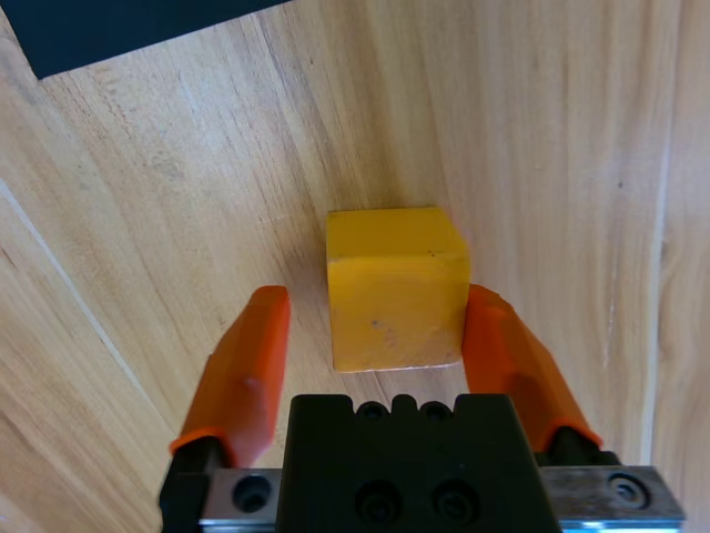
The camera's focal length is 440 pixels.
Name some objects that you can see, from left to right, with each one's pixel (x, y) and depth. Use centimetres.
black flat sheet: [54, 36]; 12.2 cm
yellow cube: [398, 279]; 12.0 cm

